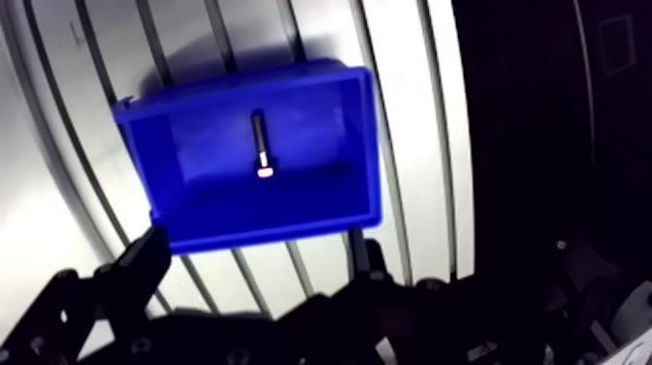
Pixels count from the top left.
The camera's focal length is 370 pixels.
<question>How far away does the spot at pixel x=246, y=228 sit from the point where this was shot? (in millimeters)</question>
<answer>244</answer>
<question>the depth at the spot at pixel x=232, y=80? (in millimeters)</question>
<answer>226</answer>
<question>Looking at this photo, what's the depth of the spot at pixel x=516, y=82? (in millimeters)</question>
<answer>1114</answer>
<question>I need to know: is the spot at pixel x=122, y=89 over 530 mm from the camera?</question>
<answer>no</answer>
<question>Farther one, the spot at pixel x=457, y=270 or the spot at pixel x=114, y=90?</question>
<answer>spot at pixel x=457, y=270</answer>
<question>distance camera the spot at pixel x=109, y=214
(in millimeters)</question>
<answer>299</answer>
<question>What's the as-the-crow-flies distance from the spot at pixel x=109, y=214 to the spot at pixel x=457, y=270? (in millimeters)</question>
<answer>352</answer>
